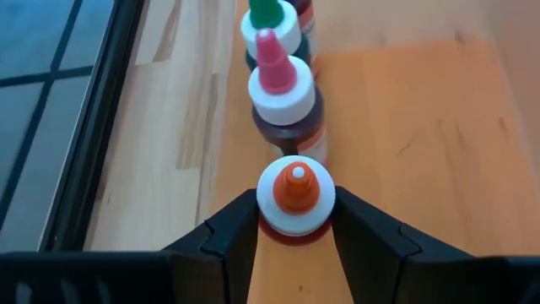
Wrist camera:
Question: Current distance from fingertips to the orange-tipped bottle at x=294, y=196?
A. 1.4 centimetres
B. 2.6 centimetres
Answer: B.

